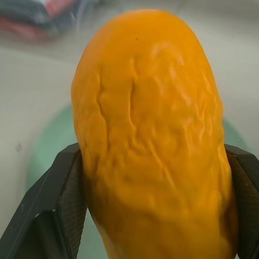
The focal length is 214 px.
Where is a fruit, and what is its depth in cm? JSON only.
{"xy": [151, 139], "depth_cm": 6.2}
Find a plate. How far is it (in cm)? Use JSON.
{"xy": [43, 157], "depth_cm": 18.1}
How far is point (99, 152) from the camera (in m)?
0.067
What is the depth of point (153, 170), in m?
0.061
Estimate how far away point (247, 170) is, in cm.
7.0
